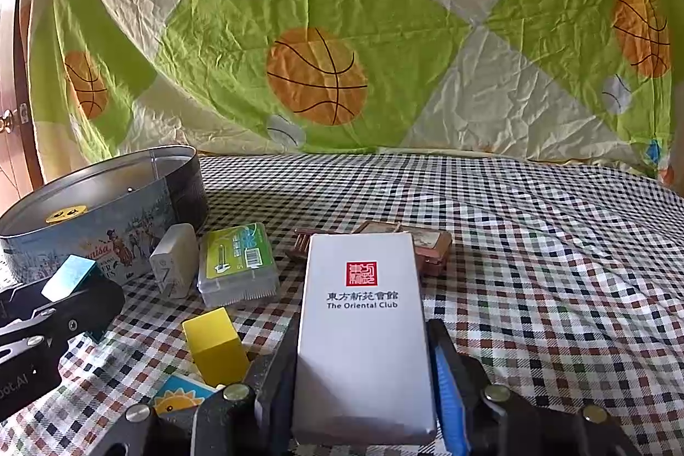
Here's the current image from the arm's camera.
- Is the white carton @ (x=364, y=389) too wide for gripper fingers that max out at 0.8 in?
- Yes
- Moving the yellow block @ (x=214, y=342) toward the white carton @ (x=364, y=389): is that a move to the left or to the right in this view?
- Right
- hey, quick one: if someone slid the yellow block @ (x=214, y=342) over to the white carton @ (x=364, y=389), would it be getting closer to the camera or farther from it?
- Closer
